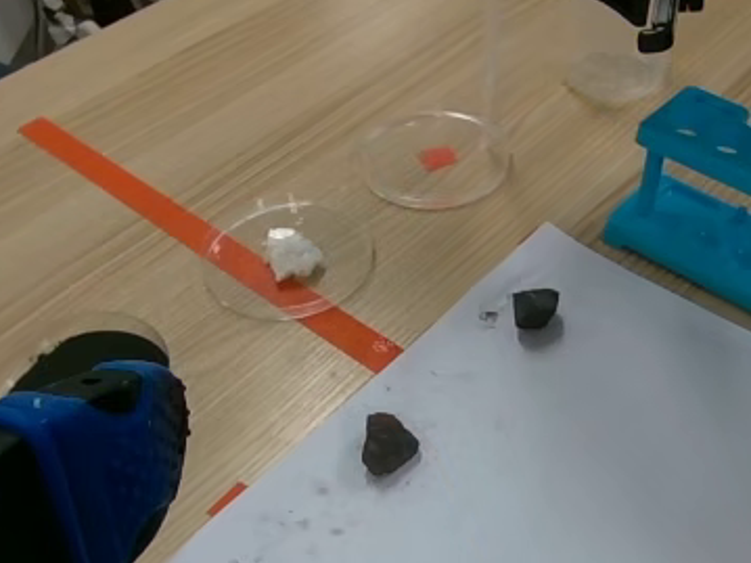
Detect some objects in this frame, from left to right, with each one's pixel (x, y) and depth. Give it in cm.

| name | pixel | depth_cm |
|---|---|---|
| clear petri dish | [237, 275] | 44.1 |
| white chunk | [289, 254] | 42.9 |
| black rock | [390, 446] | 35.4 |
| clear petri dish | [429, 160] | 50.0 |
| black rock | [534, 308] | 40.0 |

